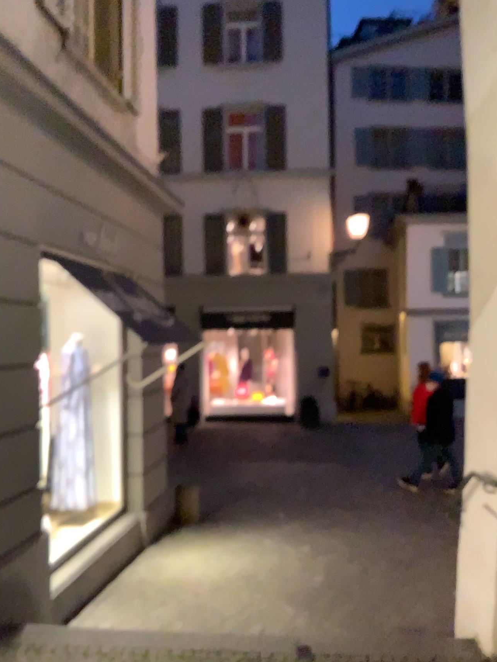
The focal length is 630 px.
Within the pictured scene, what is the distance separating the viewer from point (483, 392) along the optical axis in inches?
132

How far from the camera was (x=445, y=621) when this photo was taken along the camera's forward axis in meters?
4.00

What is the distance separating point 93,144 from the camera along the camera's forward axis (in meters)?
4.97

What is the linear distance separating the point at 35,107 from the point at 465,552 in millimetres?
3721

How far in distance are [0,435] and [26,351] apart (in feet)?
1.93

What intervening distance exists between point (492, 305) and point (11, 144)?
9.82 ft

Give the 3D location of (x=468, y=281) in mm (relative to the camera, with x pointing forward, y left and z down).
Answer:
(3684, -1289, -289)

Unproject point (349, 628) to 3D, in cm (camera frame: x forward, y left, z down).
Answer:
(446, -71, 210)

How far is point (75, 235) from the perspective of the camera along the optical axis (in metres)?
4.85

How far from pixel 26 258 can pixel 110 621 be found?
109 inches

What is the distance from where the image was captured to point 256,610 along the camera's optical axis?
4.81 m

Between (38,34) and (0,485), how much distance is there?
3132 mm

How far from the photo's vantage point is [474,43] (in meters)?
3.62

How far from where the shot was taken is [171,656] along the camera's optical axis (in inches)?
130

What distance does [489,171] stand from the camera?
343cm

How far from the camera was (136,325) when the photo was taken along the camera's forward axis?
15.6 ft

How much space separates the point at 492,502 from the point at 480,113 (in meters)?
2.10

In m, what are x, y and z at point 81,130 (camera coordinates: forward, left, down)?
(4.73, 1.26, -1.52)
